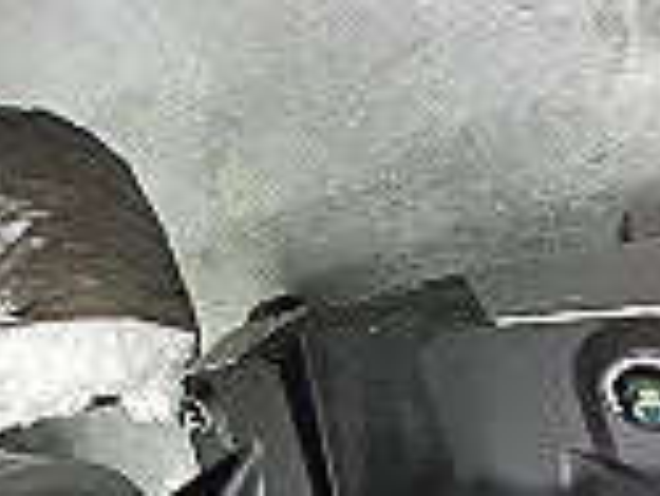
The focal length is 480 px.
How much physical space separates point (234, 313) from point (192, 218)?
0.694 ft

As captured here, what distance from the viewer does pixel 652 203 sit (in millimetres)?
448

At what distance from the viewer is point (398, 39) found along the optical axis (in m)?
0.626

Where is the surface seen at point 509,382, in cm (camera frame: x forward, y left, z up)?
(36.8, -14.1, -10.6)

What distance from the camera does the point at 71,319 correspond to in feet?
1.400

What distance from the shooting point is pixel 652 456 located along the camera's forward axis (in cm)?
31.0

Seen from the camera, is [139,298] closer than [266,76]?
Yes

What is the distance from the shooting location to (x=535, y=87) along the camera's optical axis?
54.9 cm

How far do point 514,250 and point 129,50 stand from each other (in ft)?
2.652

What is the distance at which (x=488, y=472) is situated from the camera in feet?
1.283

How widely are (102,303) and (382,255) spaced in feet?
1.358

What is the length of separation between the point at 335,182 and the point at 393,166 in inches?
4.20

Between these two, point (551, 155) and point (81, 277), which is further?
point (551, 155)

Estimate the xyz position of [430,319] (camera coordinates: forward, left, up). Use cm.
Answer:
(43.0, -9.1, -6.5)

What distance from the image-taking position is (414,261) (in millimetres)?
706

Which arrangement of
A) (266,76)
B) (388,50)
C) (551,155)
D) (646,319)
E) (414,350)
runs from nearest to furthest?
(646,319) → (414,350) → (551,155) → (388,50) → (266,76)

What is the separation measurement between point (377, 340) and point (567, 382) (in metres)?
0.204

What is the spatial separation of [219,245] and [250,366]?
0.427 m

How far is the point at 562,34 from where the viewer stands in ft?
1.704

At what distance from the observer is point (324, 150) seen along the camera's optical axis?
0.742 m

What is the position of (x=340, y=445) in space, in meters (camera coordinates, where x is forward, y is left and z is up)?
(0.542, -0.012, -0.226)

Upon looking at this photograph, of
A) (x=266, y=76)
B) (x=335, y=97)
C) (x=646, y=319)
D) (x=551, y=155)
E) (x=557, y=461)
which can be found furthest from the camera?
(x=266, y=76)

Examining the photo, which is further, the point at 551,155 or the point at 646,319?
the point at 551,155
